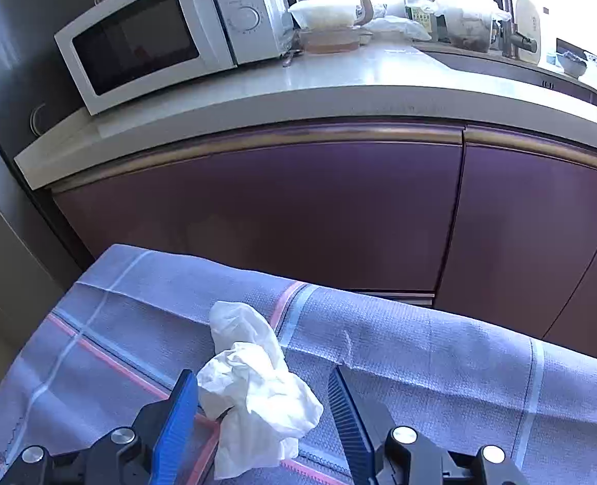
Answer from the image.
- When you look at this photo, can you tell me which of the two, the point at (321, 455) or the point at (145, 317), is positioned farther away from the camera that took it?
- the point at (145, 317)
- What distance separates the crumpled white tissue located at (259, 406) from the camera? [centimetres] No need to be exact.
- 13 cm
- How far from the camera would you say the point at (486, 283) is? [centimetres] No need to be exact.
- 49 cm
